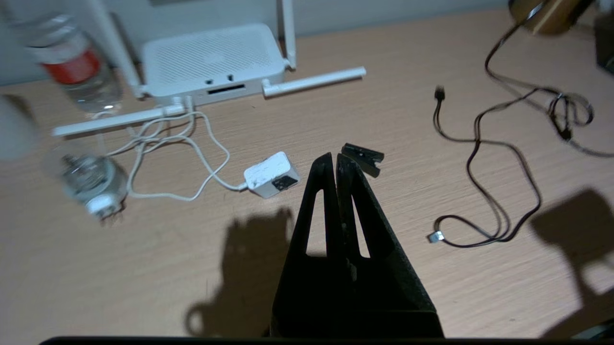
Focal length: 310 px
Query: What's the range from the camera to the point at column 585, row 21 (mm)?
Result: 631 mm
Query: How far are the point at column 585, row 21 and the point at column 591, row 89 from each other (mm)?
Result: 202 mm
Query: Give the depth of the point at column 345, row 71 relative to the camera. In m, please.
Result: 0.513 m
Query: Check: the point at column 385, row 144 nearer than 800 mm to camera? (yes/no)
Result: yes
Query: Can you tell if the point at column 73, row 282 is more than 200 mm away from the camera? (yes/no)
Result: yes
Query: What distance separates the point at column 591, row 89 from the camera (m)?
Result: 0.537 m
